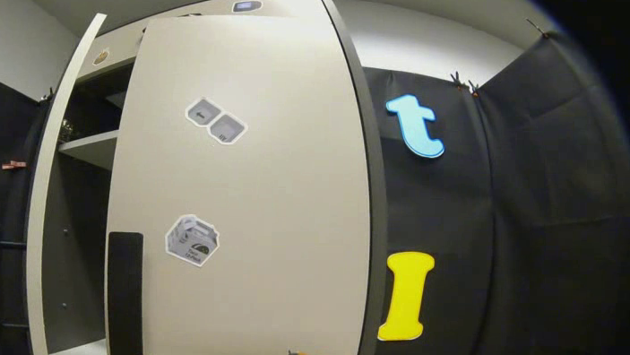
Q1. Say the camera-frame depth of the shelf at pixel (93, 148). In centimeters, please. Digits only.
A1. 38.4

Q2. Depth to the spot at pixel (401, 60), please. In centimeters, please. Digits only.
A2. 119.2

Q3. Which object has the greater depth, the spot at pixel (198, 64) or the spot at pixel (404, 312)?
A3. spot at pixel (404, 312)

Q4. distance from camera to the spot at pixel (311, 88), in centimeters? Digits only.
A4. 32.4

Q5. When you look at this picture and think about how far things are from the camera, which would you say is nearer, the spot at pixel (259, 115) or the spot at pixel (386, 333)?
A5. spot at pixel (259, 115)

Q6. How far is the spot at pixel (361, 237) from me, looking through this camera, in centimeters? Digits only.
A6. 27.6

